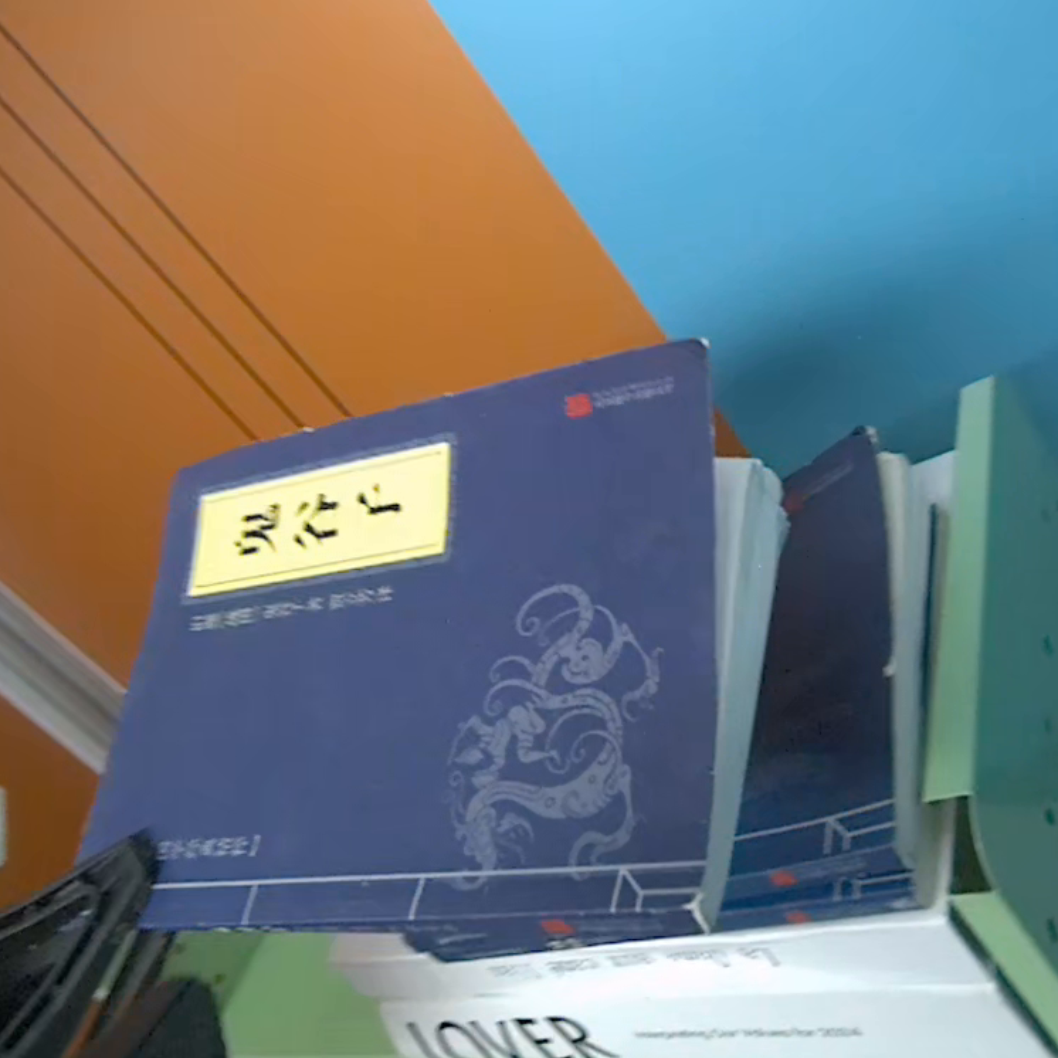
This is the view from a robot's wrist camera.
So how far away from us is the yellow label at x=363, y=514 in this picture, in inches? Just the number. 11.2
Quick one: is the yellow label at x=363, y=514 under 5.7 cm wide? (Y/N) Y
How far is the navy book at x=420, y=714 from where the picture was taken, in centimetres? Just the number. 24.9
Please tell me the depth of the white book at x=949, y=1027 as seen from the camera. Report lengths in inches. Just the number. 9.8
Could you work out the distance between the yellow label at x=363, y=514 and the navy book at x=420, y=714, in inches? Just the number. 2.5
